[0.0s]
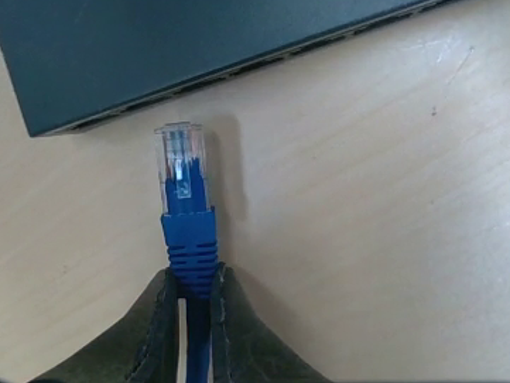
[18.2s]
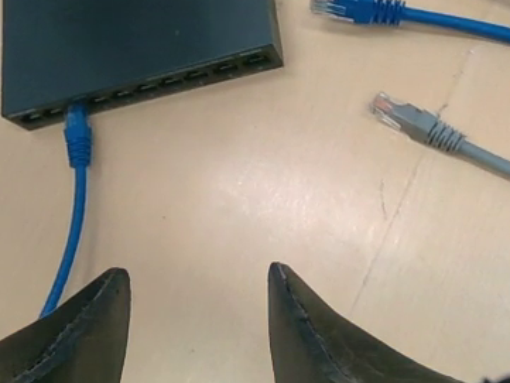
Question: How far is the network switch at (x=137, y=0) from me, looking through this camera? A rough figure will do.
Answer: 30 centimetres

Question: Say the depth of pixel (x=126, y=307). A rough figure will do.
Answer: 15 centimetres

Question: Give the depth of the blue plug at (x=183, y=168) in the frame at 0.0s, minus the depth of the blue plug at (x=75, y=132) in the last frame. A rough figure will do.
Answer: -17 centimetres

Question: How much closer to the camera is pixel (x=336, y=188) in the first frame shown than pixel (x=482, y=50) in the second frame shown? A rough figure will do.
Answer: 13 centimetres

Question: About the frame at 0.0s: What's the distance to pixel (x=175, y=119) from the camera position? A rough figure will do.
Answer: 15 centimetres

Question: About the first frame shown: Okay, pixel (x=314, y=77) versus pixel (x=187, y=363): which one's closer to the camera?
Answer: pixel (x=187, y=363)

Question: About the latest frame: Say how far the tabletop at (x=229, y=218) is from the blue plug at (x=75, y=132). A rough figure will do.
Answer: 10 centimetres

